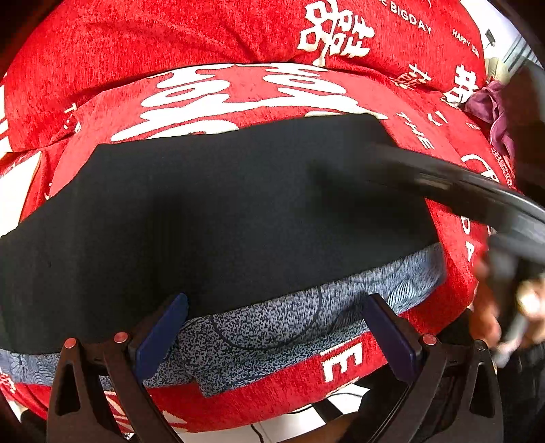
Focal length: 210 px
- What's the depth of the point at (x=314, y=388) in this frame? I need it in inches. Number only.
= 5.7
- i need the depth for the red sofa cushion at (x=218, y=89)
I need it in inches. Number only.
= 9.9
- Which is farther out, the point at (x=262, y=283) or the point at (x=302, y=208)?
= point at (x=302, y=208)
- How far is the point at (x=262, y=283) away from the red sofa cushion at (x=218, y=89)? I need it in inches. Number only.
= 11.2
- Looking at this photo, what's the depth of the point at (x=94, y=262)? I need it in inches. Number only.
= 4.4
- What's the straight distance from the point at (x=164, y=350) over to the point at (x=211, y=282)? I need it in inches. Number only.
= 1.9
